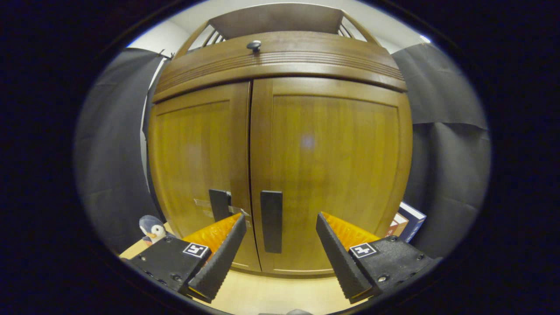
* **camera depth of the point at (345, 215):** 20.5 centimeters.
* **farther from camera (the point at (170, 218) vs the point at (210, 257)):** The point at (170, 218).
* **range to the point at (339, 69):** 16.5 centimeters.
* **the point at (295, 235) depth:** 22.7 centimeters.
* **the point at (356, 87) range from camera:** 16.7 centimeters.
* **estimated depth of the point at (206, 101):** 19.8 centimeters.
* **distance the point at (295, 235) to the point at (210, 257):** 19.7 centimeters.
